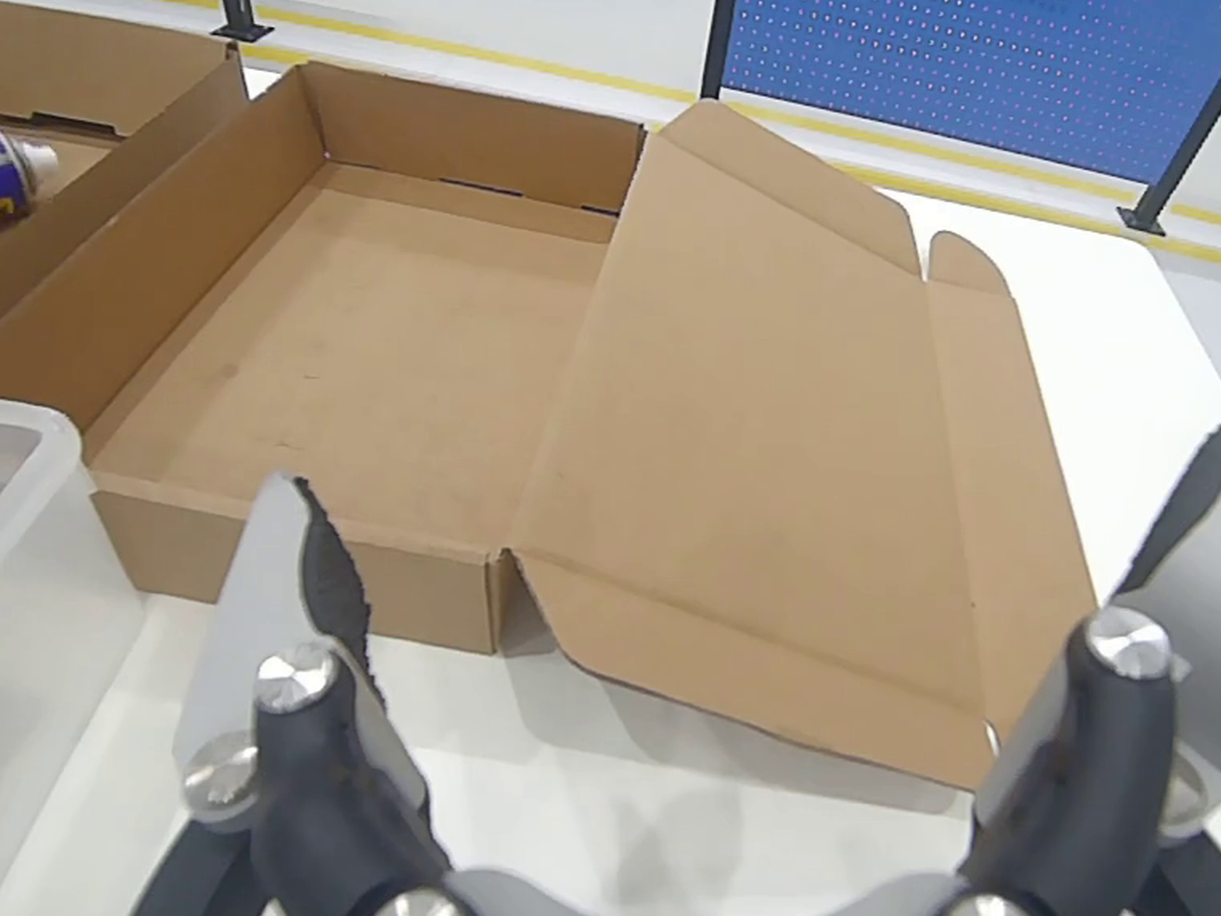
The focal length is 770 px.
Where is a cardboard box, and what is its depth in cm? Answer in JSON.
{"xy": [758, 454], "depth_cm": 33.6}
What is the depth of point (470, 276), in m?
0.44
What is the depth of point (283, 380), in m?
0.37
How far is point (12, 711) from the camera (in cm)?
21.0
